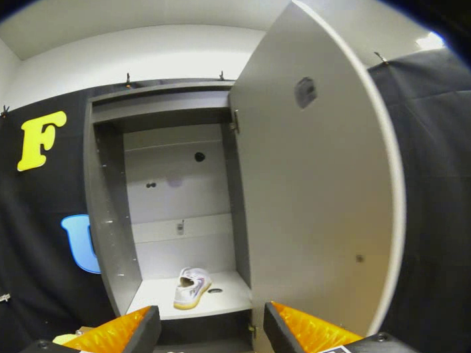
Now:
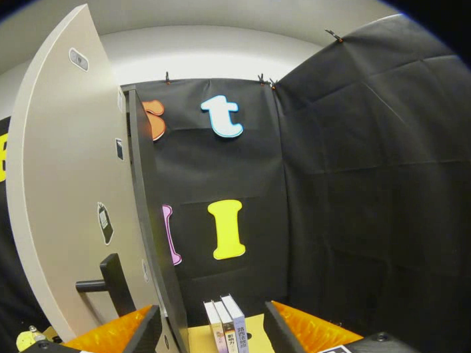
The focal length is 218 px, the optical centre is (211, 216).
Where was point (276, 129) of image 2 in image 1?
hidden
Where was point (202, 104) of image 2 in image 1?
hidden
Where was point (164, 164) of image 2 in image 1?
hidden
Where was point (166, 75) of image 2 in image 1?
[221, 74]
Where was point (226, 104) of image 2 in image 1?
hidden
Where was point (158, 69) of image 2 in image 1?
[213, 68]
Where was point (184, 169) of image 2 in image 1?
hidden
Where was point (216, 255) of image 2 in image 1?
hidden
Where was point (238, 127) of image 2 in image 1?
hidden
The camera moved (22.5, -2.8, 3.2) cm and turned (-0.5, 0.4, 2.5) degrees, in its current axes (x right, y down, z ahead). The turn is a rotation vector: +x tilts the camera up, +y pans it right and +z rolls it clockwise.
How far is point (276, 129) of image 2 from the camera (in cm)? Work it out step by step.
Same point in image 1: hidden, so can't triangulate
Estimated depth ≈ 86.4 cm
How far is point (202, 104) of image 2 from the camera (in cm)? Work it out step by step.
Same point in image 1: hidden, so can't triangulate
Estimated depth ≈ 80.9 cm
